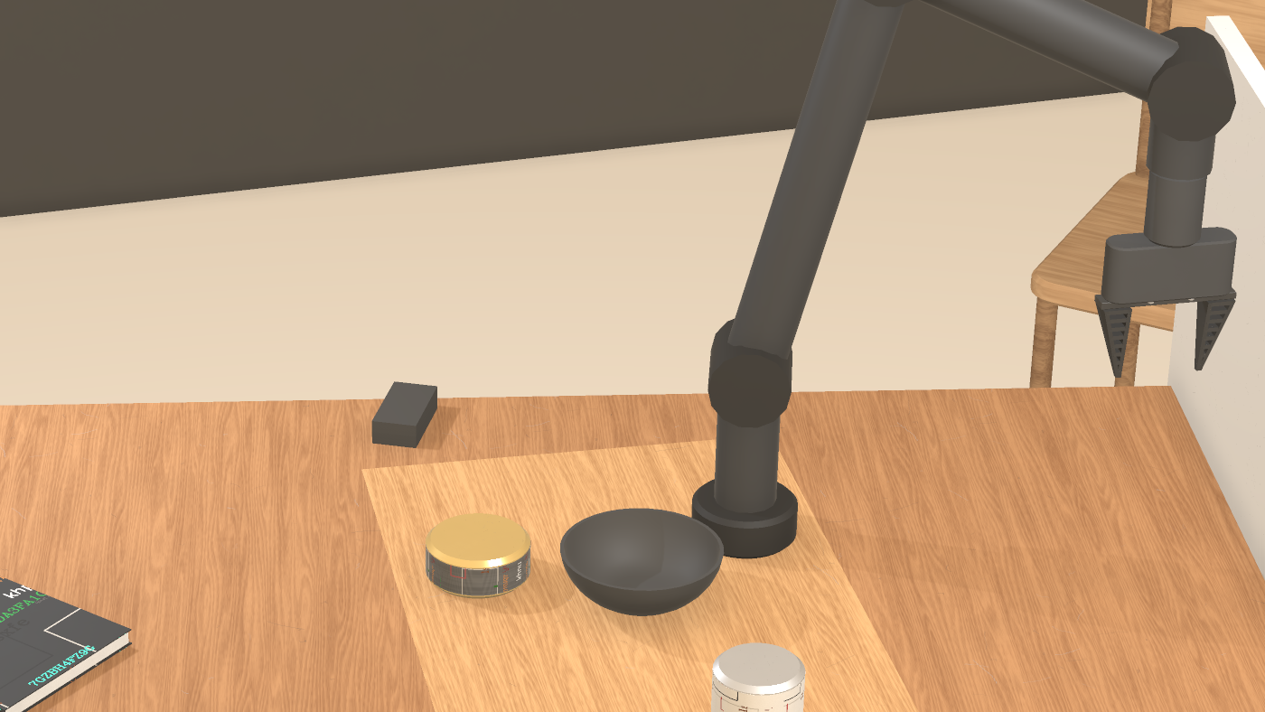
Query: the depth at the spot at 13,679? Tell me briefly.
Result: Approximately 256 cm.
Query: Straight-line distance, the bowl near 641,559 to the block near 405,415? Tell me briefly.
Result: ~30 cm
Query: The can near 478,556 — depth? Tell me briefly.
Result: Looks like 269 cm.
